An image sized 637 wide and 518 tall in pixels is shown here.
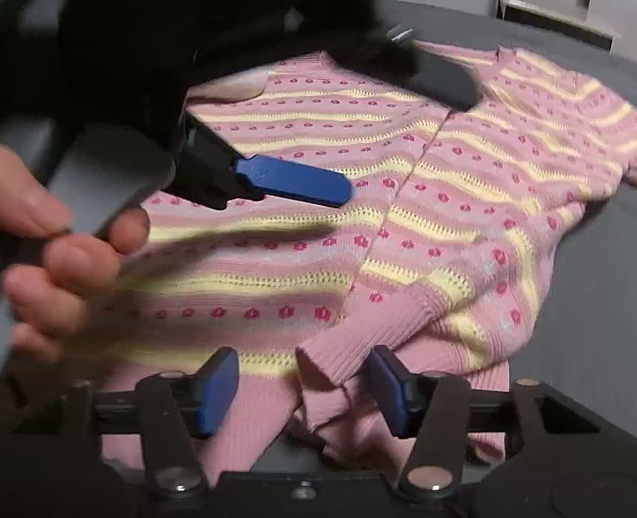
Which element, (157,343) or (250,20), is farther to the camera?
(157,343)

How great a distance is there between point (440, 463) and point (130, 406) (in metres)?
0.07

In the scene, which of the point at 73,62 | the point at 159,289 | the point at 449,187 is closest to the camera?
the point at 73,62

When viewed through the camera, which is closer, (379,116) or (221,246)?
(221,246)

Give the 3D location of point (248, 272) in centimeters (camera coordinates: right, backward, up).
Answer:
(-4.1, -24.9, -0.8)

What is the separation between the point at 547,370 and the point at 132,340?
0.776ft

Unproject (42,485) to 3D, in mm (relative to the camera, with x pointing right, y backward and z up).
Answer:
(-41, -48, -34)

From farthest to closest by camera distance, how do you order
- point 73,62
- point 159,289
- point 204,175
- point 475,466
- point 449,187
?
point 449,187 → point 159,289 → point 204,175 → point 475,466 → point 73,62

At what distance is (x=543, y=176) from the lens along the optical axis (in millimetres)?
313

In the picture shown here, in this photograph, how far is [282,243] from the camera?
26.4 cm

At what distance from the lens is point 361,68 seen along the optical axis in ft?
0.37

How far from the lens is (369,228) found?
26.4cm

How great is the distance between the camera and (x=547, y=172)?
31.6 centimetres

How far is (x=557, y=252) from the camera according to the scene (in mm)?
280

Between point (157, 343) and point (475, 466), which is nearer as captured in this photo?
point (475, 466)

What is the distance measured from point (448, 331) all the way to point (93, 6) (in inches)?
7.70

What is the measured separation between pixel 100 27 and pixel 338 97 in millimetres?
322

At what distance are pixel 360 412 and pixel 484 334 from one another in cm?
7.5

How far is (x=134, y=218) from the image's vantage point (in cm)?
13.7

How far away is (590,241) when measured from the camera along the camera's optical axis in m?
0.29

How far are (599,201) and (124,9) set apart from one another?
0.38 meters

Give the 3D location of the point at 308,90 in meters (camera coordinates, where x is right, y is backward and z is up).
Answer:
(-0.010, -0.414, 0.171)

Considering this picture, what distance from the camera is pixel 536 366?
0.725 ft
